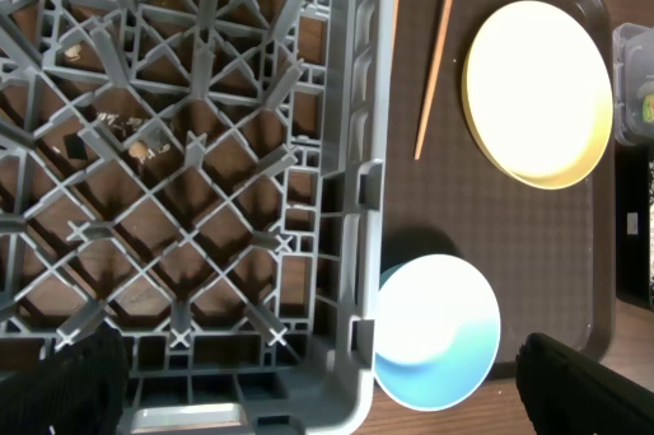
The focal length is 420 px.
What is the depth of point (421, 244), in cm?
36.8
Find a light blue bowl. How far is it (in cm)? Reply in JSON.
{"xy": [429, 386], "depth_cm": 33.4}
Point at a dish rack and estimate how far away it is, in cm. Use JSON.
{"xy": [112, 89], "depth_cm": 28.8}
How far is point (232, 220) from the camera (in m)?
0.31
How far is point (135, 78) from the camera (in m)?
0.29
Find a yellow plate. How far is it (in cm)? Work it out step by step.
Location: (537, 92)
Edge pixels: (514, 4), (559, 187)
Size in the image = √((559 − 514)² + (187 − 4)²) = 188 px
Physical size ≈ 18.3 cm
Distance = focal length × physical size ÷ size in the image = 420 × 18.3 ÷ 188 = 40.9 cm
